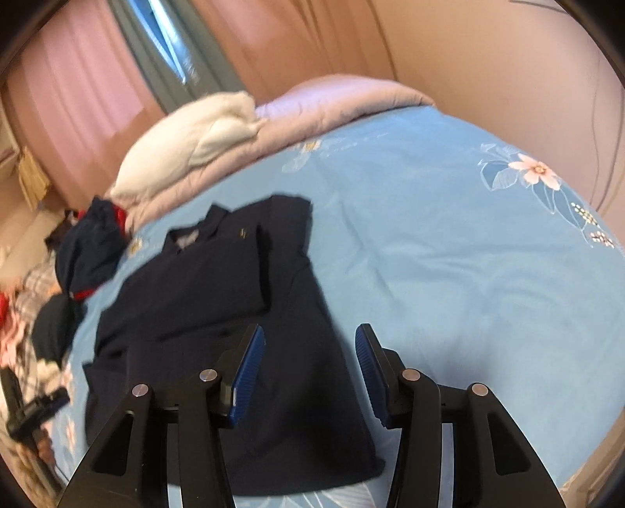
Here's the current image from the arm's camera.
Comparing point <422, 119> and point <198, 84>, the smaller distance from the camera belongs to point <422, 119>.
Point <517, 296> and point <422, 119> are 48.0 cm apart.
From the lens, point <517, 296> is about 17.0 cm away.
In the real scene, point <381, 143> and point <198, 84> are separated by 113.6 cm, point to point.
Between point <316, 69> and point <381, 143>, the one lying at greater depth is point <316, 69>.
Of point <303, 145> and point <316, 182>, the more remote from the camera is point <303, 145>.
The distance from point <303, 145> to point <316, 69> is 86.6 cm.
